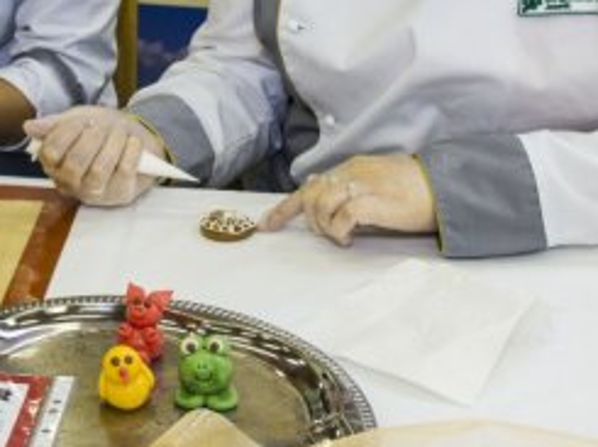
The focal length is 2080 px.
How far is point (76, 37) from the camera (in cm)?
187.8
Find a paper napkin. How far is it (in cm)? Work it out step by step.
Position in the image: (423, 326)
Endpoints: (296, 326), (513, 326)
Size in the image = 513 - 296 = 217 px
True size ≈ 14.5 cm
Depth = focal length * true size / size in the image = 2080 * 14.5 / 217 = 139.0 cm
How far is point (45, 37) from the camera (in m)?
1.879
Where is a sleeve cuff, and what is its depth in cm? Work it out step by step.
Position in the image: (484, 199)
Endpoints: (452, 142), (521, 255)
Size in the image = sqrt((521 - 452)^2 + (255 - 142)^2) = 132 px
True size ≈ 9.4 cm
Depth = focal length * true size / size in the image = 2080 * 9.4 / 132 = 148.1 cm
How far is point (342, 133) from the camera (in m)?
1.659
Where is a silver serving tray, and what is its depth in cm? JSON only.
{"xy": [111, 433], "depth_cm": 128.1}
